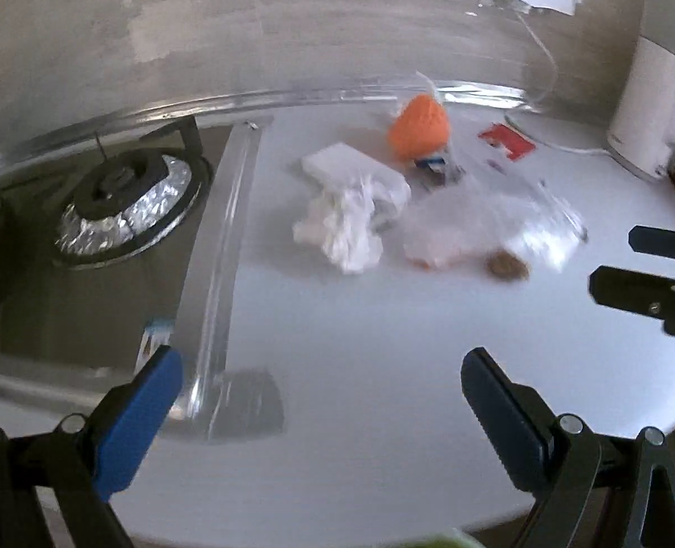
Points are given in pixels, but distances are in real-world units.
The spot at pixel (352, 86) and the spot at pixel (431, 420) are 51cm apart.
Of the spot at pixel (340, 256) and the spot at pixel (467, 409), nearest the camera position is the spot at pixel (467, 409).
The spot at pixel (431, 420) sits 21cm from the camera.
The distance from the camera to the spot at pixel (528, 232) minus the distance to the spot at pixel (291, 471) comes out to 4cm.
Straight-line distance, the spot at pixel (467, 409) to the spot at pixel (445, 272): 12cm.
Measured from the camera, the closer of the spot at pixel (445, 272) and the spot at pixel (352, 86) is the spot at pixel (445, 272).
A straight line from the spot at pixel (340, 256) to the spot at pixel (528, 232) would be 14cm long.
